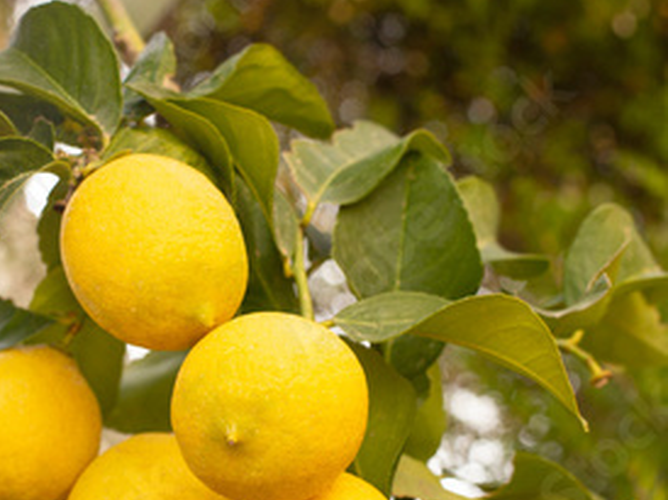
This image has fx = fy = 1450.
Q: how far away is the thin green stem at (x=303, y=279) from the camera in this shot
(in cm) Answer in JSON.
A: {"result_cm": 52.4}
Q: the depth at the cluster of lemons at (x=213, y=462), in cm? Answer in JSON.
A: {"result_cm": 45.6}
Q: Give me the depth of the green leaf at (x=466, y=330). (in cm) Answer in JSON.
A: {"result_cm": 49.5}
